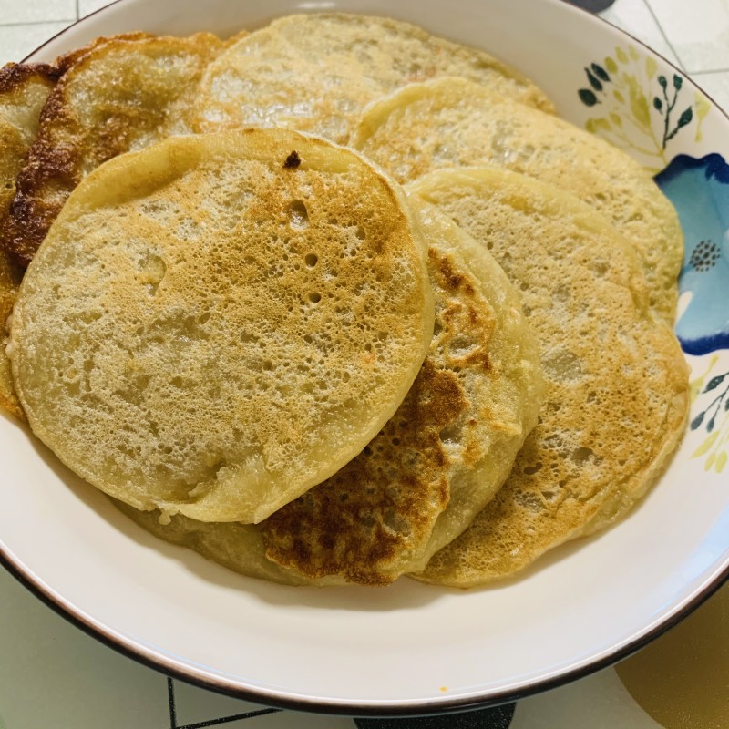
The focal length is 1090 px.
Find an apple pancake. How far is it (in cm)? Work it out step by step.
Location: (221, 323)
Endpoints: (32, 425), (411, 217)
Size in pixels = √((411 - 32)² + (425 - 217)²) = 432 px
True size ≈ 11.1 cm
Distance from the camera = focal length × true size / size in pixels = 1090 × 11.1 / 432 = 28.0 cm
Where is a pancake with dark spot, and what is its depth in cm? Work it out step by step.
Location: (409, 449)
Endpoints: (285, 580), (522, 314)
Size in pixels = √((522 - 285)² + (580 - 314)²) = 356 px
True size ≈ 9.2 cm
Distance from the camera = focal length × true size / size in pixels = 1090 × 9.2 / 356 = 28.2 cm
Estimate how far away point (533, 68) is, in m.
0.360
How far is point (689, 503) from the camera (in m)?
0.290
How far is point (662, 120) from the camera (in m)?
0.342
